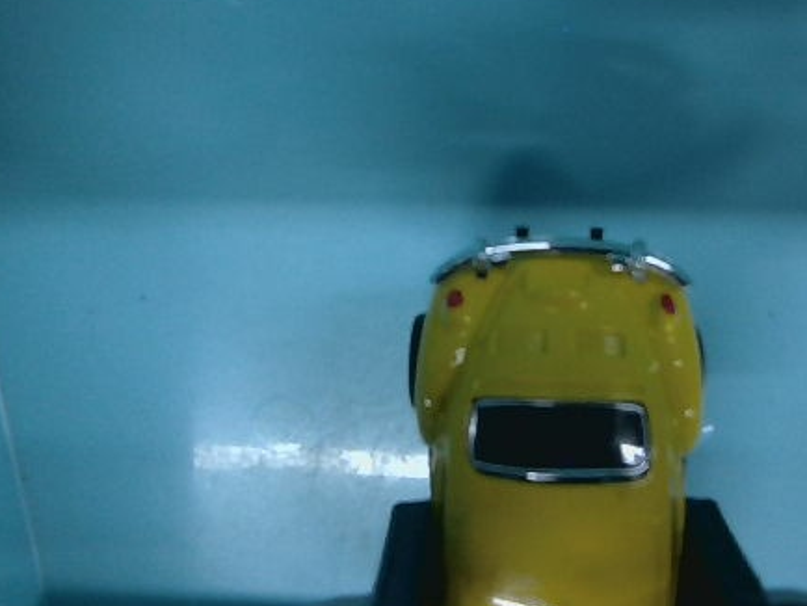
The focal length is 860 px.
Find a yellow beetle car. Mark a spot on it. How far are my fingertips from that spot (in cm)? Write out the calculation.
Where the fingertips would meet: pixel (552, 551), depth ≈ 16.0 cm
Yellow beetle car: pixel (556, 355), depth ≈ 12.5 cm
Forward = object depth - fingertip depth = 12.5 - 16.0 = -3.5 cm
Right of the fingertips ≈ -0.2 cm
Down from the fingertips ≈ -4.1 cm
Total distance = sqrt(forward^2 + right^2 + down^2) = sqrt((-3.5)^2 + (-0.2)^2 + (-4.1)^2) = 5.4 cm
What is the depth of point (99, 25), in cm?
16.0
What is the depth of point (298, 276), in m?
0.177
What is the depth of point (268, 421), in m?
0.189
